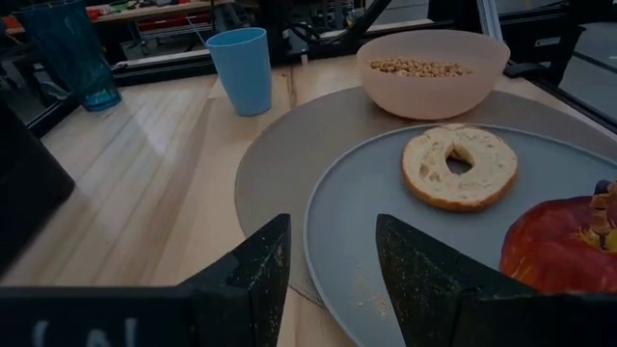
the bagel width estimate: 9.5 cm
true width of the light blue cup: 6.7 cm
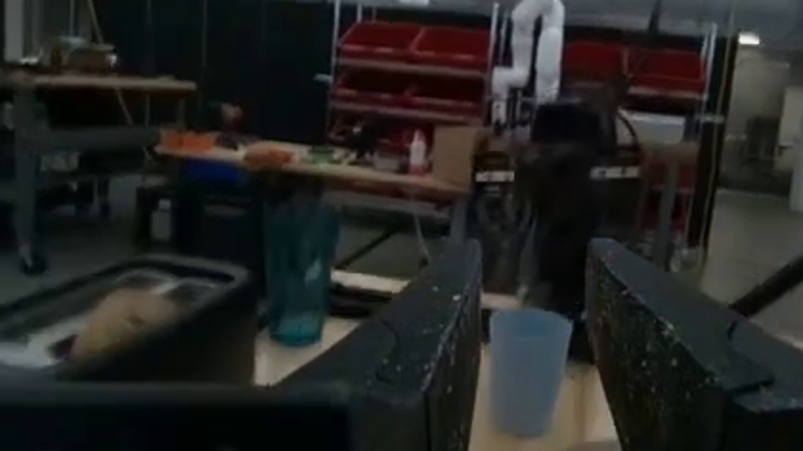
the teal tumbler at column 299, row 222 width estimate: 7.1 cm
